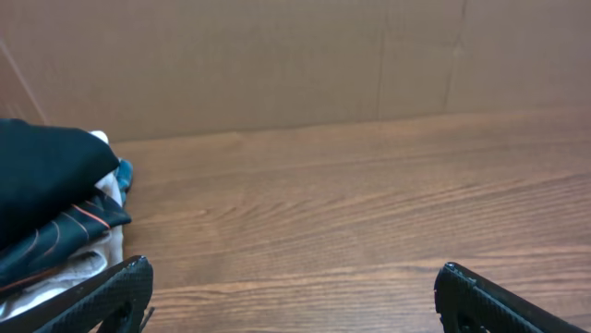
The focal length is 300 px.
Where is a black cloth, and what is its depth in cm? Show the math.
Position in the image: (31, 258)
Endpoints: (44, 226), (66, 259)
Apparent span = √((66 − 44)² + (259 − 226)²) = 40 px
Actual span ≈ 3.2 cm
Distance = focal length × actual span ÷ apparent span = 300 × 3.2 ÷ 40 = 24.0 cm
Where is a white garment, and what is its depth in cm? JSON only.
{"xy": [95, 257], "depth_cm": 26.8}
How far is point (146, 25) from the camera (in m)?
0.505
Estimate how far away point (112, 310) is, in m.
0.075
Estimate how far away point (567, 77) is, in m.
0.616
